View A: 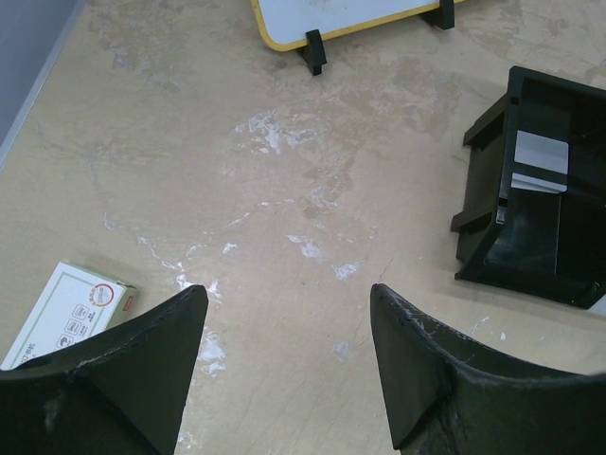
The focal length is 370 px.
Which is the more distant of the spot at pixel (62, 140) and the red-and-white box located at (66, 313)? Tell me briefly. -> Looks like the spot at pixel (62, 140).
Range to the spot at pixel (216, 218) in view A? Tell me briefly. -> Looks like 33.5cm.
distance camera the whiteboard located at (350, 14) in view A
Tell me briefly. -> Roughly 35.3cm.
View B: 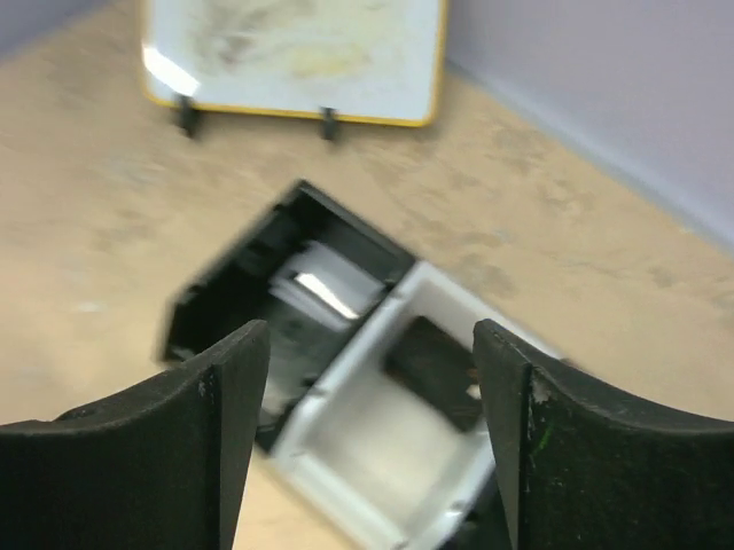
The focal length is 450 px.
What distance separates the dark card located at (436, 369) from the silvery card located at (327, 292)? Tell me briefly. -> 11.5cm
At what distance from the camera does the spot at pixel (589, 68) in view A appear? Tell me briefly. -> Around 40.7cm.
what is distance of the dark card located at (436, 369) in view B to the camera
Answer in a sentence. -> The depth is 37.1cm.
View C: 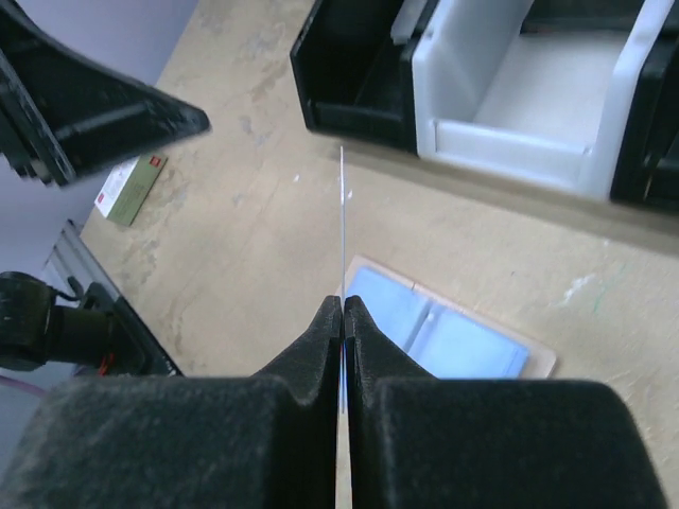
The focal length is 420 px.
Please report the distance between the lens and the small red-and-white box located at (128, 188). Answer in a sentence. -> The depth is 54.3cm.
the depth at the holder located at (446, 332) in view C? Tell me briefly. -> Depth: 27.0cm.
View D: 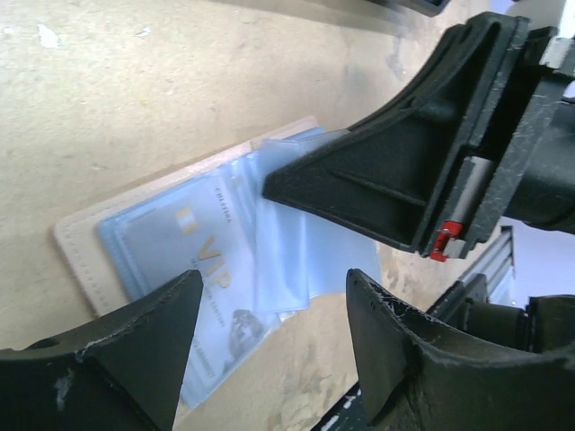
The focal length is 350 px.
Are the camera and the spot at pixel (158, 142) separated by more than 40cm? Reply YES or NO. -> NO
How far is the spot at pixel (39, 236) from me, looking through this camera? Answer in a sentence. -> I'd estimate 12.0cm.
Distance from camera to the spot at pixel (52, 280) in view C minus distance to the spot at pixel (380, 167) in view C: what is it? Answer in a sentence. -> The spot at pixel (52, 280) in view C is 32.1cm farther back.
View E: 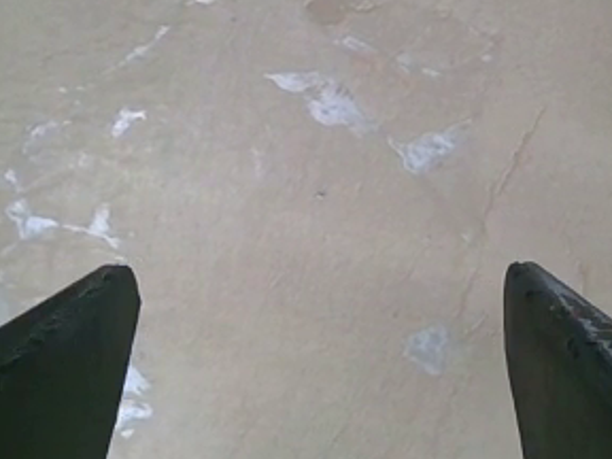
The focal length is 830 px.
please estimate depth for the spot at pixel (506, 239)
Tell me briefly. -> Roughly 29.3cm.
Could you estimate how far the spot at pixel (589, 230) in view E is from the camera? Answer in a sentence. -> The spot at pixel (589, 230) in view E sits about 29.2cm away.
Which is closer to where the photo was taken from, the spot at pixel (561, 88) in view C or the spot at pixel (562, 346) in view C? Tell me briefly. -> the spot at pixel (562, 346) in view C
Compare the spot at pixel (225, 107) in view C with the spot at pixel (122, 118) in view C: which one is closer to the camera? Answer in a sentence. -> The spot at pixel (122, 118) in view C is in front.
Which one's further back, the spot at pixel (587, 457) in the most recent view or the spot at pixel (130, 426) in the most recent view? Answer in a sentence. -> That would be the spot at pixel (130, 426) in the most recent view.
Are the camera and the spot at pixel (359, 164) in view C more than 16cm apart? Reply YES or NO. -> YES
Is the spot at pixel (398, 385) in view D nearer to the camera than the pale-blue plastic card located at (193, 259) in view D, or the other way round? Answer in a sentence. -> It looks like the spot at pixel (398, 385) in view D is nearer.
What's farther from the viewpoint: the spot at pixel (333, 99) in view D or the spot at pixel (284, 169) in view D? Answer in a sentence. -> The spot at pixel (333, 99) in view D lies farther out.
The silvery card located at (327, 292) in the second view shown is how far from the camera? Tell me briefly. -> About 39.9cm from the camera.
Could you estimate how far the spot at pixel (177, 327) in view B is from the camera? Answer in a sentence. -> It's about 32.9cm away.
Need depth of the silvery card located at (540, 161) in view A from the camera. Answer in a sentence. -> The depth is 36.4cm.
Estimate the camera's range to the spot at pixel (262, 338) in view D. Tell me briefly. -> Close to 19.7cm.
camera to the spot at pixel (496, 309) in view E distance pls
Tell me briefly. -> 29.4cm from the camera.
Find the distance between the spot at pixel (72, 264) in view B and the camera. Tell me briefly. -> Roughly 41.0cm.
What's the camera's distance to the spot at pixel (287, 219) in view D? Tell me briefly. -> Maybe 19.9cm.
